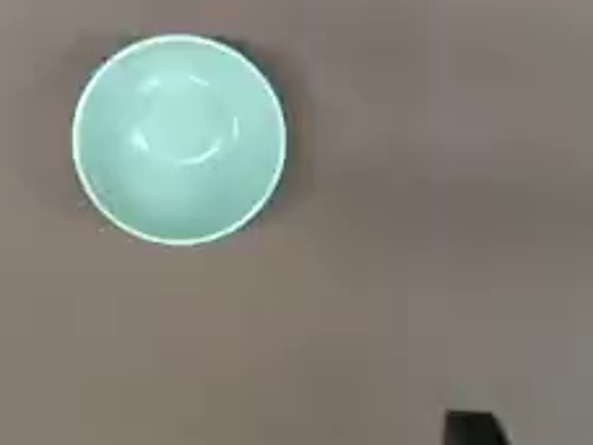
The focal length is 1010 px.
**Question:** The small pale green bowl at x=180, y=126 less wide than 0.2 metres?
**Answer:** Yes.

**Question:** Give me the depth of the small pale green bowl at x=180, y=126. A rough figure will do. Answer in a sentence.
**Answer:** Relative to the camera, the small pale green bowl at x=180, y=126 sits at a depth of 0.61 metres.

